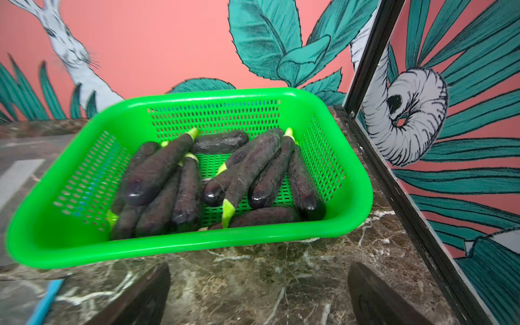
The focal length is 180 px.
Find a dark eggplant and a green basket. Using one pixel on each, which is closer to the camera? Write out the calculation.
Dark eggplant: pixel (309, 203), depth ≈ 25.2 cm
Green basket: pixel (58, 233), depth ≈ 19.8 cm
Depths: 19.8 < 25.2
Answer: green basket
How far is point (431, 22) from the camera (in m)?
0.318
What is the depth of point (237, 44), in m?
0.406
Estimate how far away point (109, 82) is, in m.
0.441
